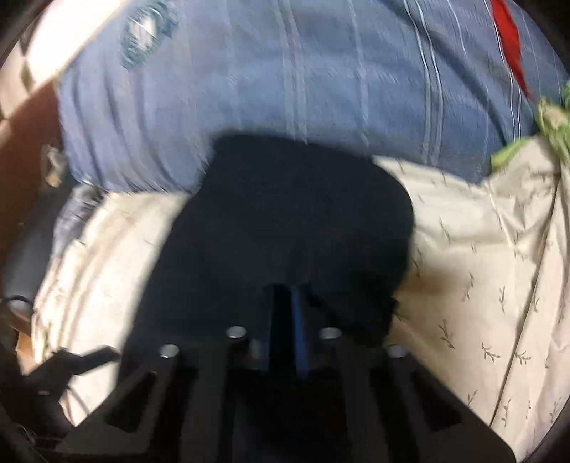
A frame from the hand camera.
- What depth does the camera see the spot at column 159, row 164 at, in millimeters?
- 333 millimeters
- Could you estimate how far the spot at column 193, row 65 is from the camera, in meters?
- 0.219 meters
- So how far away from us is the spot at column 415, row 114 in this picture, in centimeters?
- 17.8 centimeters
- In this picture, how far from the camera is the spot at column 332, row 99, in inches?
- 8.0 inches
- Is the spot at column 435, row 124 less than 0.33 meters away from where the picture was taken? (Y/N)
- Y
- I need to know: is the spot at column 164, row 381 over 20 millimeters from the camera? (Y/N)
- Y
